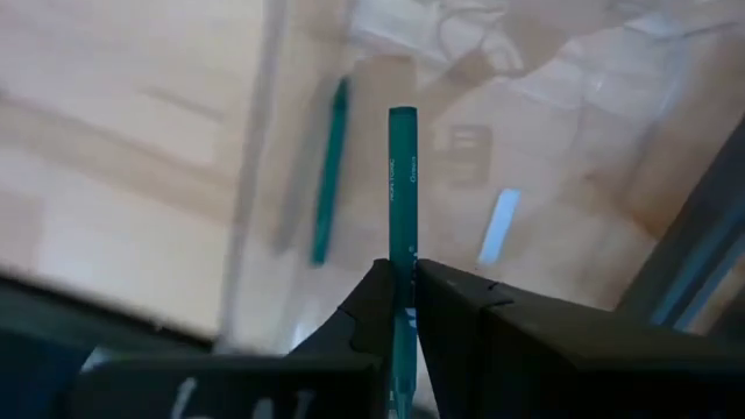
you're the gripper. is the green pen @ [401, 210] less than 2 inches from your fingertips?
yes
